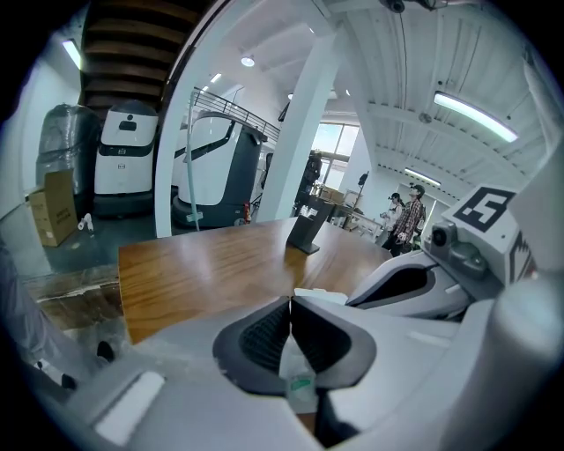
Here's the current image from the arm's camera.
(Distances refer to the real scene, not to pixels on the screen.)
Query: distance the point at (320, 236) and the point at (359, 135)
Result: 5.911 metres.
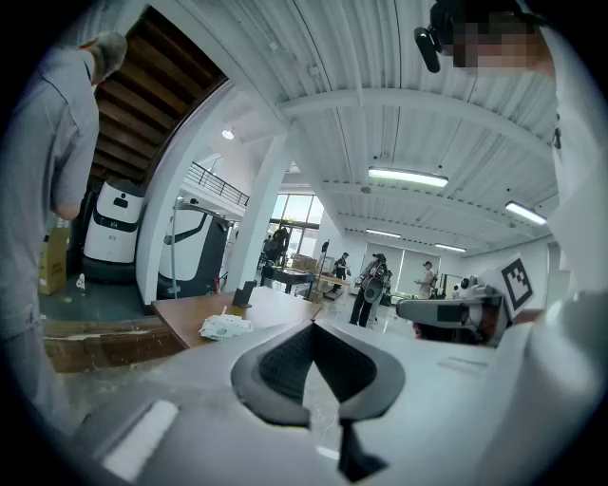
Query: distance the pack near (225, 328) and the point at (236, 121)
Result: 6.545 metres.
